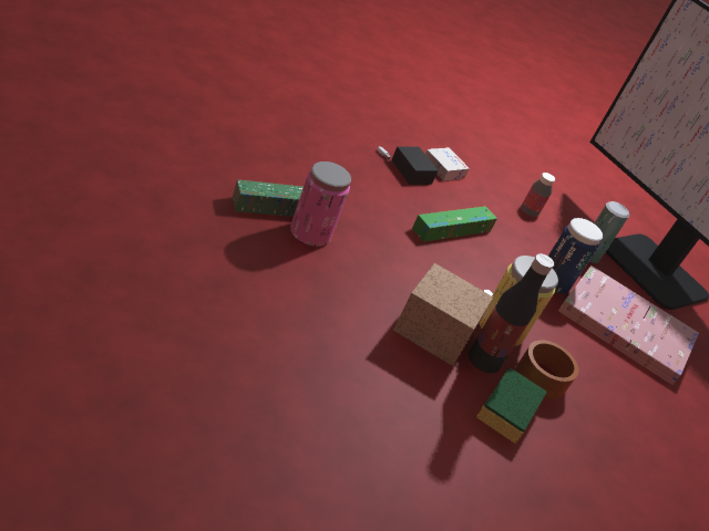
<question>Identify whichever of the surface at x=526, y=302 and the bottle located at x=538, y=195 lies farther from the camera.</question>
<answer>bottle located at x=538, y=195</answer>
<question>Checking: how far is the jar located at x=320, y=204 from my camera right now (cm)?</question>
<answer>137</answer>
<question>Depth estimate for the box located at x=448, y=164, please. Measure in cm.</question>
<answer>177</answer>
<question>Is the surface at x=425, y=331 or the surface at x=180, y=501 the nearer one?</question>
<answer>surface at x=180, y=501</answer>
